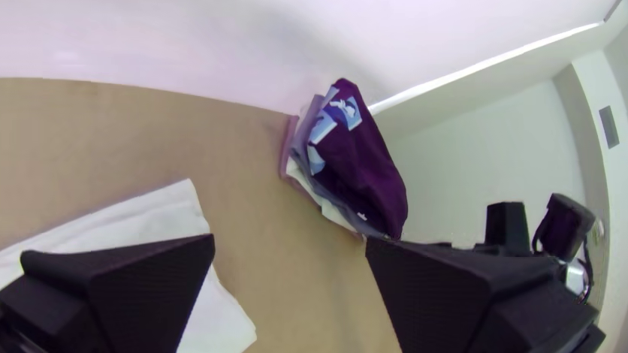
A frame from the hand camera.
From where the camera stands, is the spot at column 323, row 204 or the spot at column 467, row 101 closer?
Answer: The spot at column 323, row 204 is nearer the lens.
depth of the spot at column 197, row 161
No need to be exact.
Answer: 30 centimetres, roughly.
Check whether the distance from the camera to the spot at column 421, row 161 is below 79 centimetres.
Answer: no
Order the spot at column 417, row 166 and the spot at column 100, row 56 by distance to the camera: which is closest?
Answer: The spot at column 100, row 56, I think.
Give me the depth of the spot at column 194, row 242. No need to be exact.
Answer: That's 8 centimetres.
If you measured straight from the spot at column 417, row 166 to the spot at column 100, row 56 with a ruler, what would you get? No need to be exact.
Answer: It comes to 182 centimetres.
